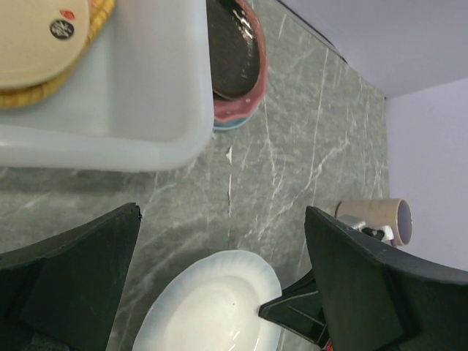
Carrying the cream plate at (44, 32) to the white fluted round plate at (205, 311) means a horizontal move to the right in the frame.
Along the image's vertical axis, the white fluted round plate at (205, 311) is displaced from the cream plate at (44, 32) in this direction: down.
